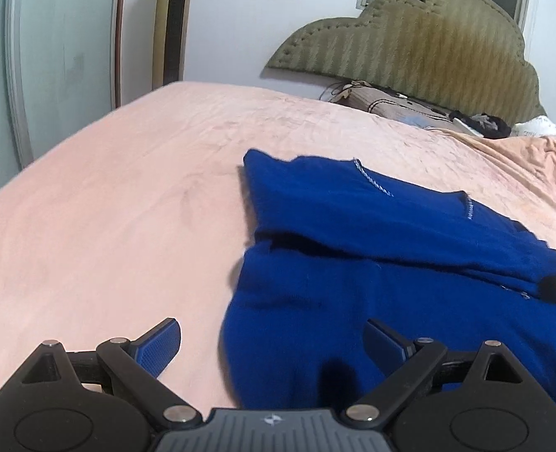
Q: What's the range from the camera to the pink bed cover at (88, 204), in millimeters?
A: 232
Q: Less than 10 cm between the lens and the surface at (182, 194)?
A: No.
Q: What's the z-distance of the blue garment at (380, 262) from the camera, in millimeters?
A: 234
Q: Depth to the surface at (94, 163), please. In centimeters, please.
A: 29.0
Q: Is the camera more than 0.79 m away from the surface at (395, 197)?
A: No.
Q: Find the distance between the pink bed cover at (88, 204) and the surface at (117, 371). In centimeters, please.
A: 20.9
